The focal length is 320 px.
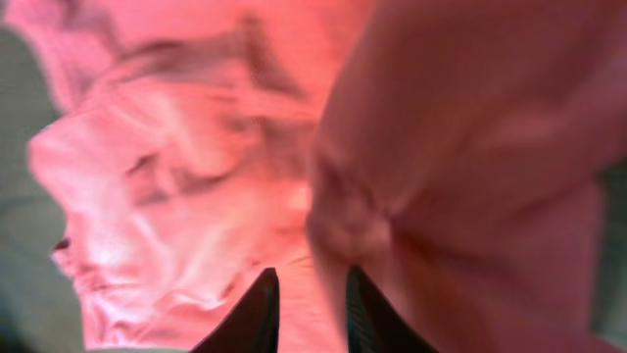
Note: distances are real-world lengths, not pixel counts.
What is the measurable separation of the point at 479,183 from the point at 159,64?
0.201 m

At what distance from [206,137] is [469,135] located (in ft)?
0.501

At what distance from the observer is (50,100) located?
0.240 meters

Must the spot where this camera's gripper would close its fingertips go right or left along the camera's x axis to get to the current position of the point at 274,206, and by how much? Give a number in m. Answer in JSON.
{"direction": "left", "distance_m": 0.023}

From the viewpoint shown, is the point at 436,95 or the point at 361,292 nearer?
the point at 361,292

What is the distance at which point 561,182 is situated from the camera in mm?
162

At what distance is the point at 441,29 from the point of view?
0.155 meters

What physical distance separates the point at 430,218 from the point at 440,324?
0.071 meters

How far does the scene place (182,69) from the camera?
19.2cm

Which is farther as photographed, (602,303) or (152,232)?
(152,232)

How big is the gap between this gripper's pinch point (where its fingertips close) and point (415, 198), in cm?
11.1

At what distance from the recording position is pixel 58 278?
29.6 centimetres

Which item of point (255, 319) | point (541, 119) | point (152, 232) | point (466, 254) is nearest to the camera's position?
point (255, 319)

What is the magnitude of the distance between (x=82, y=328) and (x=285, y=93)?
1.019 feet

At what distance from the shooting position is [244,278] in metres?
0.224

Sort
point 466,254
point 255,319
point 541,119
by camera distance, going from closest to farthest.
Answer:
point 255,319, point 541,119, point 466,254

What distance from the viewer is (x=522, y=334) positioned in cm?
18.8

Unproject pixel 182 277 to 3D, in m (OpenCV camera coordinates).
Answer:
(-0.094, 0.076, 0.234)

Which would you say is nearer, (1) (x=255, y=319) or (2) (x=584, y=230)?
(1) (x=255, y=319)

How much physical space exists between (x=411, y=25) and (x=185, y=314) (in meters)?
0.255

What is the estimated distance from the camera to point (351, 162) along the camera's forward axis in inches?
7.35

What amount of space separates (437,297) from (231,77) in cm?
18.3

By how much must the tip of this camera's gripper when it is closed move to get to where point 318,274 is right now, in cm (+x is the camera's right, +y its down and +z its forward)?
(0.6, 3.0, 11.3)

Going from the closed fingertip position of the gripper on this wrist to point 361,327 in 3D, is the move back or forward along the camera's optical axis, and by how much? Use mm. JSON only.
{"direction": "back", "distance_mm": 25}

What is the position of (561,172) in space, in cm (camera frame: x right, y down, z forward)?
(12.8, -0.2, 16.1)

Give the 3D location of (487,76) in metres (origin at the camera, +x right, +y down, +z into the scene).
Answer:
(0.088, -0.049, 0.158)

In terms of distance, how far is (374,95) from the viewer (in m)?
0.174
